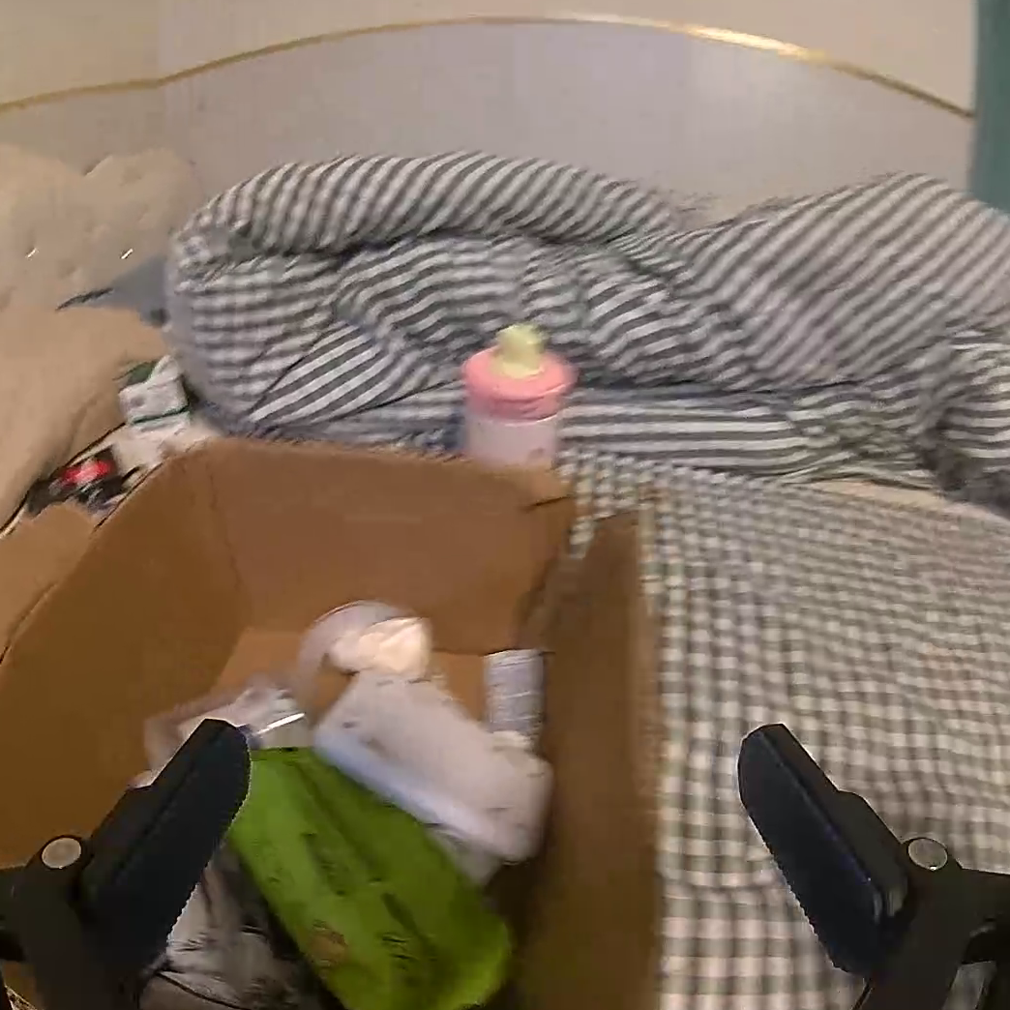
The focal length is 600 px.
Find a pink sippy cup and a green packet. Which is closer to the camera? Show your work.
Pink sippy cup: pixel (517, 385), depth ≈ 43.3 cm
Green packet: pixel (394, 927), depth ≈ 18.0 cm
Comparison: 18.0 < 43.3
Closer to the camera: green packet
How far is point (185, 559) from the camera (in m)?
0.318
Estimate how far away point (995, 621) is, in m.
0.397
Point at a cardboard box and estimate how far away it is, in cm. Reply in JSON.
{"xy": [200, 586], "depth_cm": 33.5}
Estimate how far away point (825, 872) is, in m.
0.070
